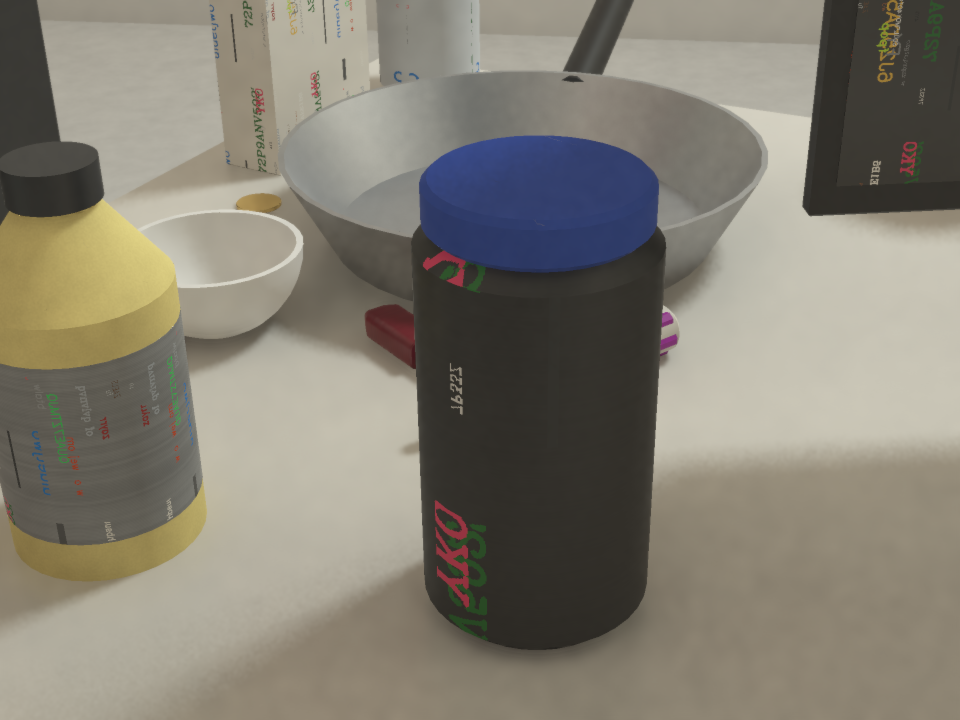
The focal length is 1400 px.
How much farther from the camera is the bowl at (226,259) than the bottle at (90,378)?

219 millimetres

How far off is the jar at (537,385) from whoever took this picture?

379 millimetres

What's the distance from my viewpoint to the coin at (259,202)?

741 millimetres

